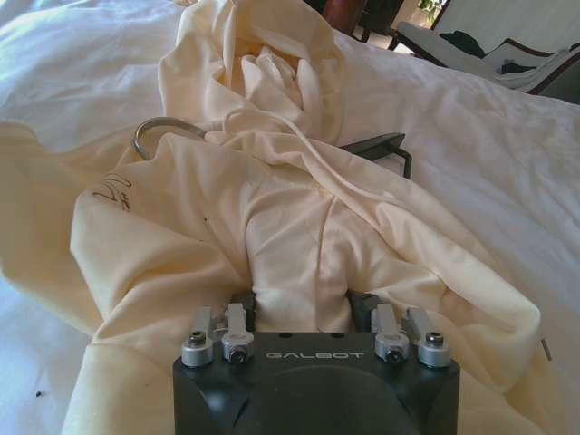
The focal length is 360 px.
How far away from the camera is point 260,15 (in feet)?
1.346

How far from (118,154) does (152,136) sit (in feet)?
0.103

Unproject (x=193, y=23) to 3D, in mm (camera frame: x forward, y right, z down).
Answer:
(388, -102, -216)

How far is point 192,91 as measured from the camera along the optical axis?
0.343 metres

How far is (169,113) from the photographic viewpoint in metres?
0.321

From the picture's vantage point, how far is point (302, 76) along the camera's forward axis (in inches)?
15.08

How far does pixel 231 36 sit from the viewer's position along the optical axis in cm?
36.7

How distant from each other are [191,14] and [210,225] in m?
0.297

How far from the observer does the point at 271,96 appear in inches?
13.16

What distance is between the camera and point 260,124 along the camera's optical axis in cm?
30.1

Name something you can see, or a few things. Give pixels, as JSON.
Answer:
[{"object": "clothes", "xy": [290, 217]}]

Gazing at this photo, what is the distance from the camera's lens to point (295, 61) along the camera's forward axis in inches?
16.15

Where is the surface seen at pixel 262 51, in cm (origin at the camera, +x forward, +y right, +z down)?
(39.5, -2.6, -18.8)
